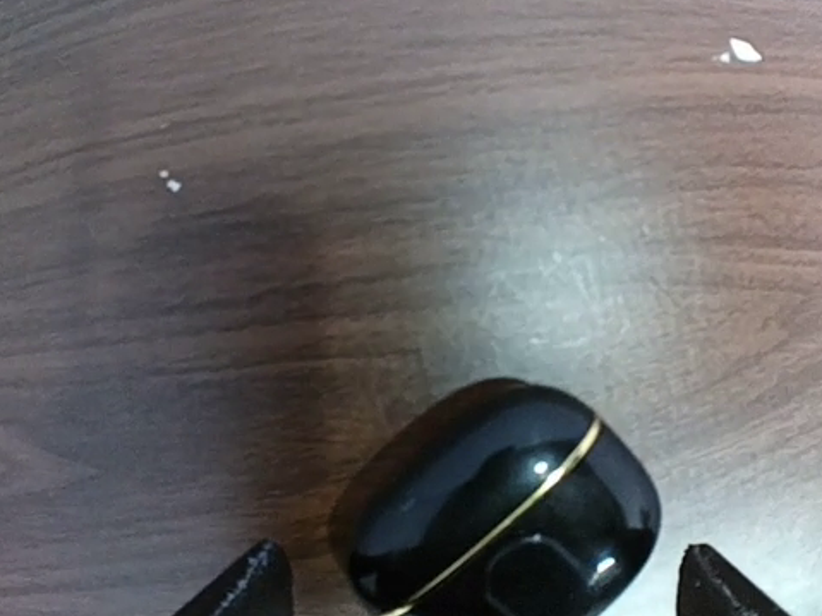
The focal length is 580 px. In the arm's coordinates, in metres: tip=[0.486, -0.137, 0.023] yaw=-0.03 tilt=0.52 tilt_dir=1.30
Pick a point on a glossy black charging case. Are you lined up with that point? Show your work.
Glossy black charging case: pixel (510, 527)
Going straight down, the gripper lands at: (484, 579)
Gap right in the image: about 0.002 m
Gap up in the image: about 0.015 m
Image right, in the arm's axes = (cos(yaw), sin(yaw)) = (cos(-0.03), sin(-0.03)) = (1.000, -0.030)
Image up, in the arm's axes = (-sin(yaw), cos(yaw)) = (0.030, 1.000)
Move = gap right * image right + gap up * image up = 0.002 * (1.000, -0.030) + 0.015 * (0.030, 1.000) = (0.002, 0.015) m
New position = tip + move = (0.486, -0.137) + (0.002, 0.015) = (0.488, -0.122) m
Length of the move = sqrt(0.002^2 + 0.015^2) = 0.015 m
Lined up (within 0.02 m)? 0.015 < 0.02, so yes
